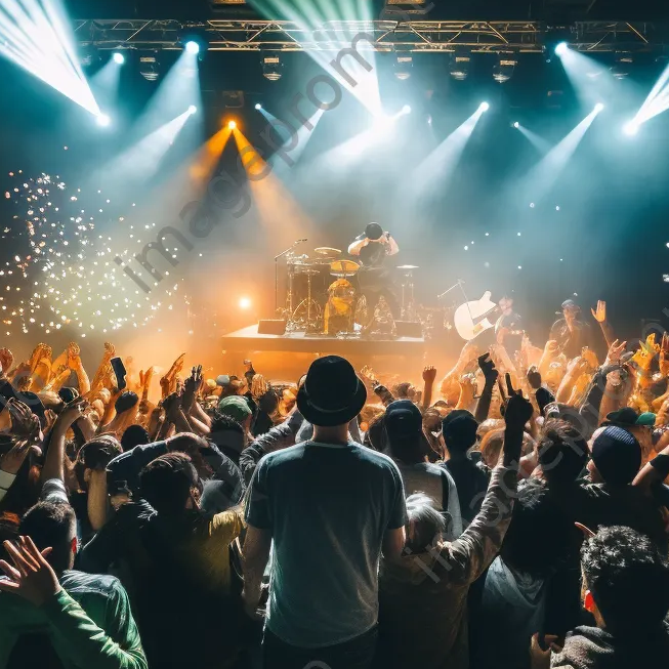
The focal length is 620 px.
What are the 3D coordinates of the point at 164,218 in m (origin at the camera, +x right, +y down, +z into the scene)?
(-4.54, -3.02, 16.95)

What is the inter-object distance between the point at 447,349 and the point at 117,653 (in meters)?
11.6

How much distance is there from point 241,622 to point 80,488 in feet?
4.21

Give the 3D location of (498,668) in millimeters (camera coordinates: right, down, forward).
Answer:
(623, 1268, 2222)

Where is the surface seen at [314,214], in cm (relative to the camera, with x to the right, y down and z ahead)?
(-56, -326, 1764)

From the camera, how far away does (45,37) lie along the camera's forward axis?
11247 mm

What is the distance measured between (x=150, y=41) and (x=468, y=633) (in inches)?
468

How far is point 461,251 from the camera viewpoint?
55.0 feet

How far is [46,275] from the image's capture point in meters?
14.7

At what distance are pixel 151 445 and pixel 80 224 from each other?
14109mm

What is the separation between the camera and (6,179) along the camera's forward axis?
1361cm

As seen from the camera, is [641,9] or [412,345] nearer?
[641,9]

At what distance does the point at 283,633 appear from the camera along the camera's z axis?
2034 mm

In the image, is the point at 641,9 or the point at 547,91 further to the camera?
the point at 547,91

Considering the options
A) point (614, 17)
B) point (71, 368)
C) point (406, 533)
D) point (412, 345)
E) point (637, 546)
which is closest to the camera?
point (637, 546)

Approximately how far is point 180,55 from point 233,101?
11.4 feet

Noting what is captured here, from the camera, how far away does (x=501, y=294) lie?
52.5 ft

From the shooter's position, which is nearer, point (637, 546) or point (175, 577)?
point (637, 546)

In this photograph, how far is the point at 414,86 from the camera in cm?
1494

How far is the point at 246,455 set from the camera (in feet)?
10.6

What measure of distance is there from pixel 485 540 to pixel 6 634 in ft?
4.79

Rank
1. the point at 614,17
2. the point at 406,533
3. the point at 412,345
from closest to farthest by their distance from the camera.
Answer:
the point at 406,533 → the point at 614,17 → the point at 412,345

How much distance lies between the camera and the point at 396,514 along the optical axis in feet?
6.56
